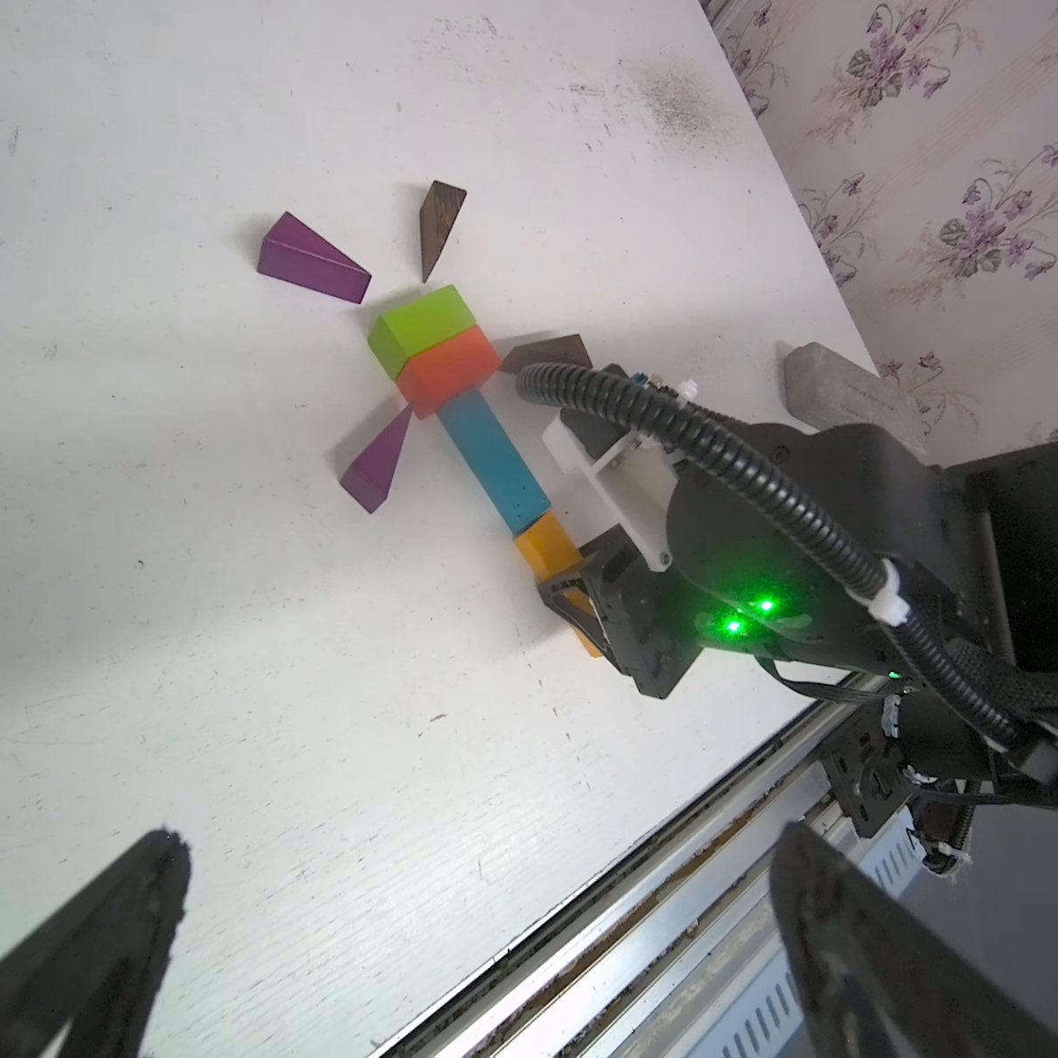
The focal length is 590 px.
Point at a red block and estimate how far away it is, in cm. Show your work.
Position in the image: (451, 368)
Opposite edges: (404, 397), (490, 344)
Span in the image = sqrt((490 - 404)**2 + (397 - 344)**2) = 101 px
Real span ~ 6.4 cm
Distance from the camera = focal length * real span / span in the image = 590 * 6.4 / 101 = 37.4 cm
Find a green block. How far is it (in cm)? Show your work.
Position in the image: (428, 321)
Opposite edges: (375, 355), (461, 299)
Span in the image = sqrt((461 - 375)**2 + (355 - 299)**2) = 103 px
Real span ~ 6.6 cm
Distance from the camera = focal length * real span / span in the image = 590 * 6.6 / 103 = 37.8 cm
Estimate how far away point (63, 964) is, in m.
0.07
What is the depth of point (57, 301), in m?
0.31
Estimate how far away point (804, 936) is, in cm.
8.6
